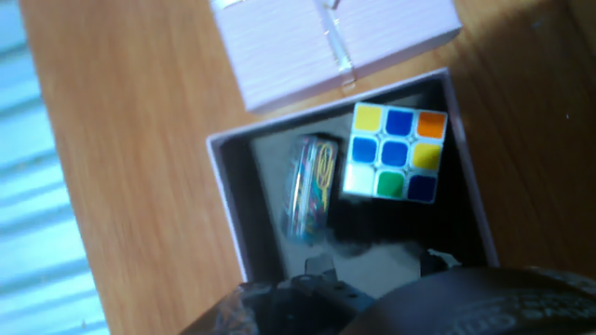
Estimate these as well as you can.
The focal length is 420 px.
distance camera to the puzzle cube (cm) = 25.2
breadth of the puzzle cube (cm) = 5.4
